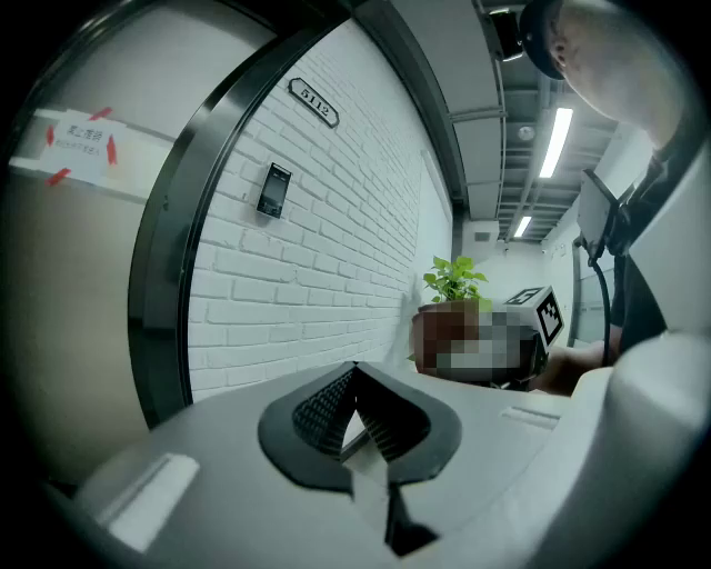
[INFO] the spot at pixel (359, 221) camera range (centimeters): 76.5
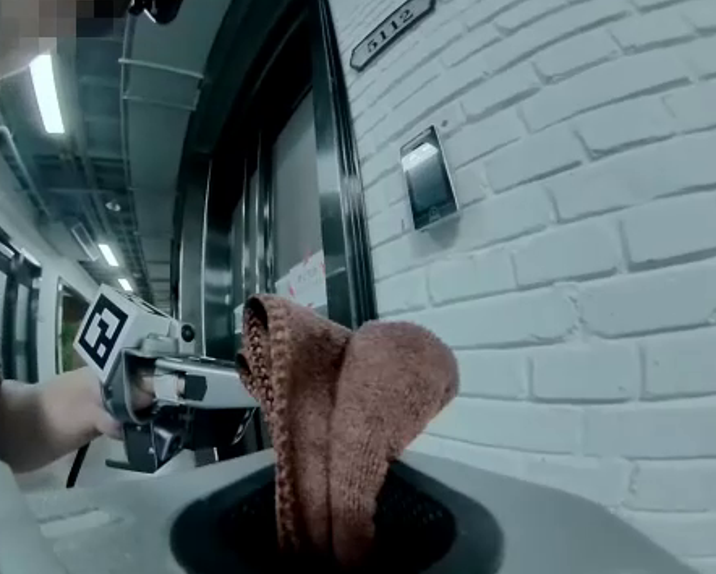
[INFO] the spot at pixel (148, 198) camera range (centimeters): 252.1
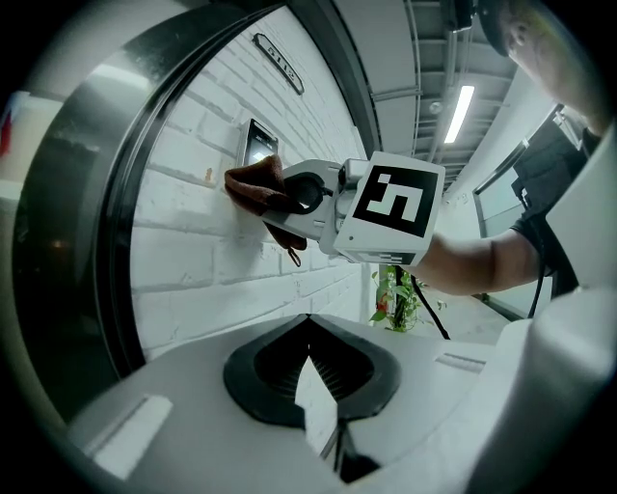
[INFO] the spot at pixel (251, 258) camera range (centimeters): 22.3
